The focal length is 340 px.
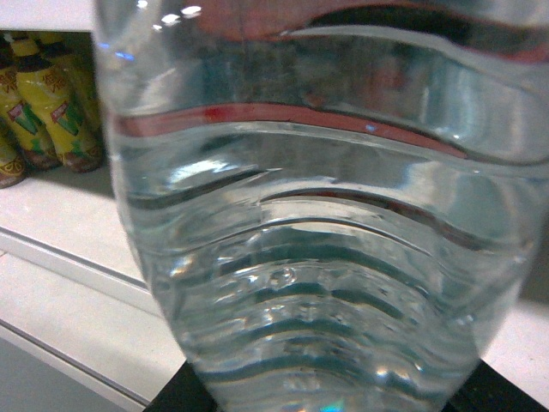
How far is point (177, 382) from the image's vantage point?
7.4 centimetres

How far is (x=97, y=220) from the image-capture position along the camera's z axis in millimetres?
480

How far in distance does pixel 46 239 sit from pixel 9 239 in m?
0.059

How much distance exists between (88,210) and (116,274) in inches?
5.55

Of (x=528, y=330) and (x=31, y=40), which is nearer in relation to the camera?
(x=528, y=330)

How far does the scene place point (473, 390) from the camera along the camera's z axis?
0.222 ft

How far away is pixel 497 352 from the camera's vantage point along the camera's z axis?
11.51 inches

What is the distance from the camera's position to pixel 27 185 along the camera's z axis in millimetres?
558

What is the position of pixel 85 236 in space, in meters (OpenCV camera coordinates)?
(-0.262, 0.030, 0.457)

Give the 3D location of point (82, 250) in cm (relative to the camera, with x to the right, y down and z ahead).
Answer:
(-25.4, 4.6, 43.8)

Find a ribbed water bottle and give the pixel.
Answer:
(316, 222)

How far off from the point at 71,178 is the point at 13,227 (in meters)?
0.117

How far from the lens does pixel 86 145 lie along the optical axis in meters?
0.552

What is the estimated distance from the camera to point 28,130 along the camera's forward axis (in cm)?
54.6

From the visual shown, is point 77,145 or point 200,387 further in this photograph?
point 77,145

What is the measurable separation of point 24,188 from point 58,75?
0.194 meters

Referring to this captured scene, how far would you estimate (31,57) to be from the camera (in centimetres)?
47.0
